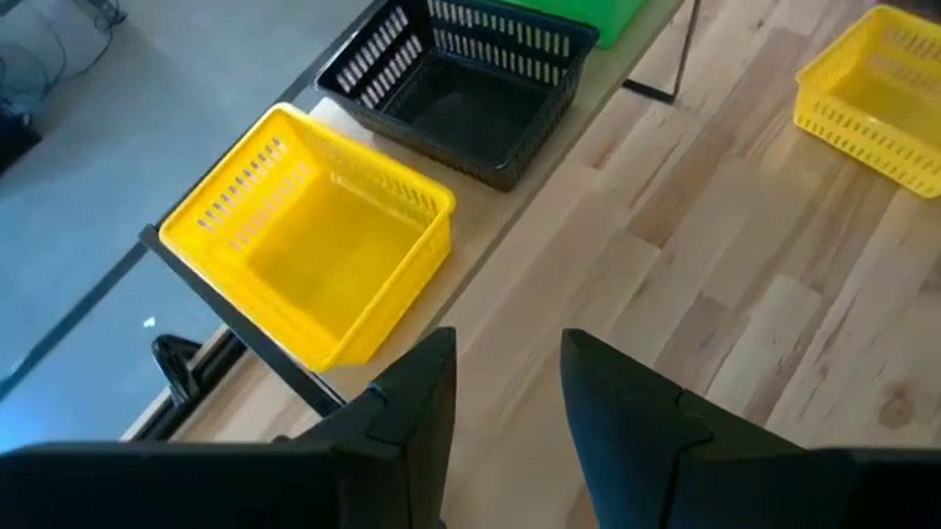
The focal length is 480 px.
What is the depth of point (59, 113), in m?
2.160
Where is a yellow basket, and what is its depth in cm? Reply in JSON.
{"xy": [309, 228], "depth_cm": 34.1}
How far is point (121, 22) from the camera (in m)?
2.362
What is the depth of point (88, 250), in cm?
179.5
